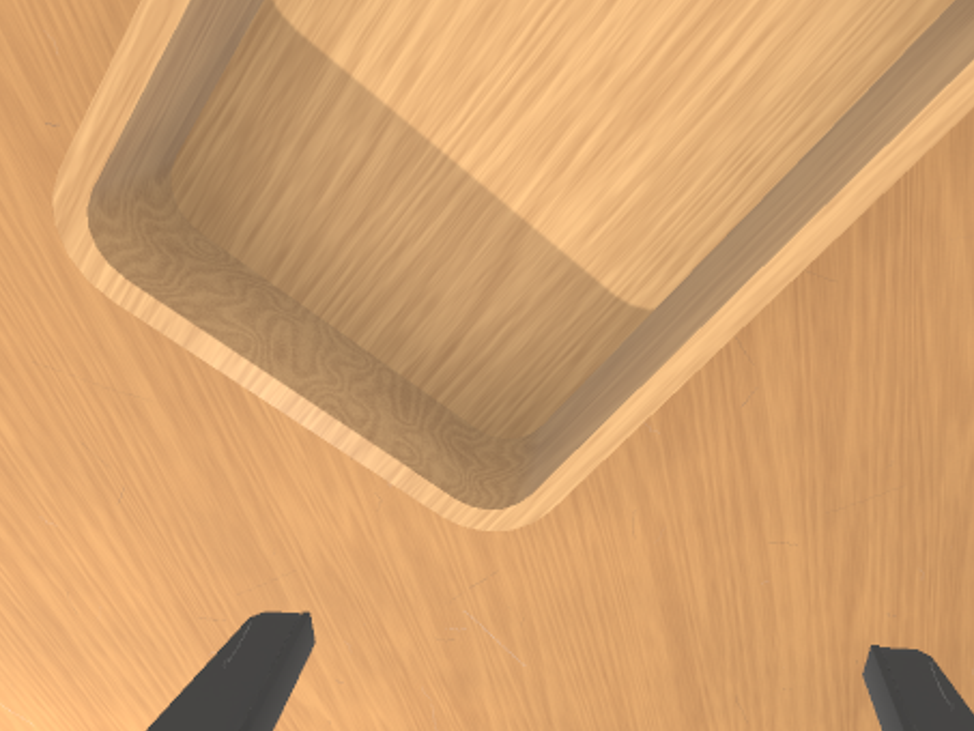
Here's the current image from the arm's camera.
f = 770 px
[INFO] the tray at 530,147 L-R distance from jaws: left: 1.9 cm
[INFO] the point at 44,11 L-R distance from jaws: left: 13.2 cm
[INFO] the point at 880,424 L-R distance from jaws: right: 8.2 cm
